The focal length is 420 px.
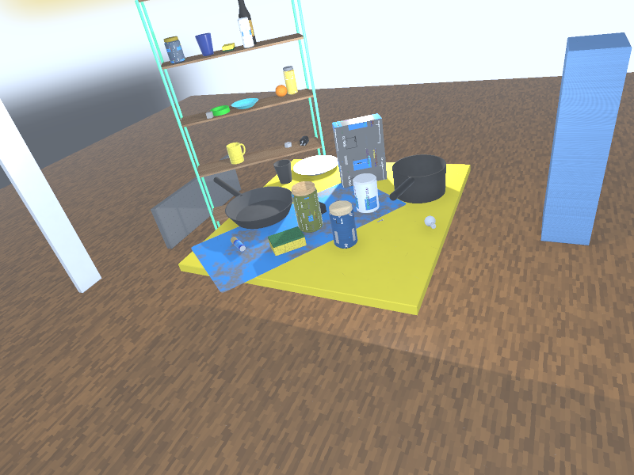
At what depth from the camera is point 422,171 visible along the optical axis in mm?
1465

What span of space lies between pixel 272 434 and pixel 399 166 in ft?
3.685

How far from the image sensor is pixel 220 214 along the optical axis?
260.9 centimetres

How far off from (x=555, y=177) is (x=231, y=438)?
1.943 meters

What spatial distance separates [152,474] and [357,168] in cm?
136.9

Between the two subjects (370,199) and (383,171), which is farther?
(383,171)

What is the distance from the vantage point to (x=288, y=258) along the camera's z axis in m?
1.222

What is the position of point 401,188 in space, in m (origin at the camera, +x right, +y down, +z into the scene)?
(0.243, -0.143, 1.223)

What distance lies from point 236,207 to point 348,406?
2.960ft

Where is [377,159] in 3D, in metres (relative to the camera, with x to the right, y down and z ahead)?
(0.213, -0.275, 1.492)

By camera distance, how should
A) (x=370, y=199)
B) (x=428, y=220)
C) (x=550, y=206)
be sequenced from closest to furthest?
(x=428, y=220)
(x=370, y=199)
(x=550, y=206)

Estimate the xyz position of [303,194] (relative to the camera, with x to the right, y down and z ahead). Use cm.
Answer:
(-3.8, -12.6, 124.2)

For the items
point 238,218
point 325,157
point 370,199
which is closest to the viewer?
point 370,199

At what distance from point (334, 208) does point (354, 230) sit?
9.0 centimetres

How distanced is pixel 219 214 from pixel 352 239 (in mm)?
1573

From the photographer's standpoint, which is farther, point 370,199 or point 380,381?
point 380,381

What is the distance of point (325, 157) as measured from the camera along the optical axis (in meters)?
1.759

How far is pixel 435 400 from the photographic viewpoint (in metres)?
1.652

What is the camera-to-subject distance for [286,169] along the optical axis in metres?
1.610

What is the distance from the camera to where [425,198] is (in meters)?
1.344

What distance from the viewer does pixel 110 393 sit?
6.415 feet

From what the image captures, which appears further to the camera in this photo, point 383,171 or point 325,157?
point 325,157

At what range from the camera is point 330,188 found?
1548 millimetres
